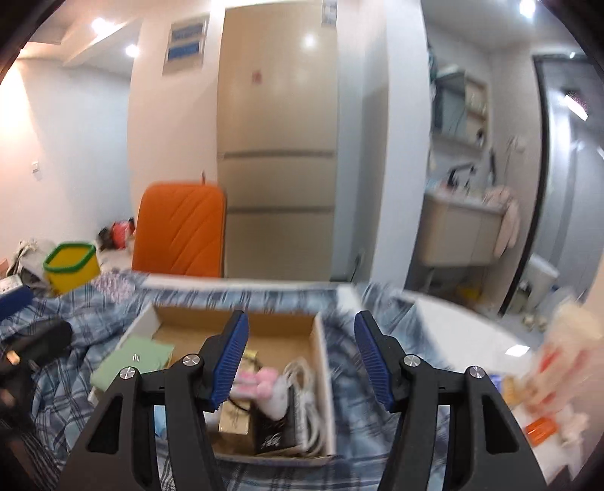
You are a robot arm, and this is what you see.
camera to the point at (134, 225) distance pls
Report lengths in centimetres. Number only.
226.4
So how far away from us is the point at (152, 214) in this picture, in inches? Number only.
20.2
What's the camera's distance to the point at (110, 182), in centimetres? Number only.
215.8
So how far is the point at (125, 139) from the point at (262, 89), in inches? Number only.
111.3
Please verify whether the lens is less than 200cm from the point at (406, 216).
Yes
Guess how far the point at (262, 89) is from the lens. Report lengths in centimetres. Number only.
77.6
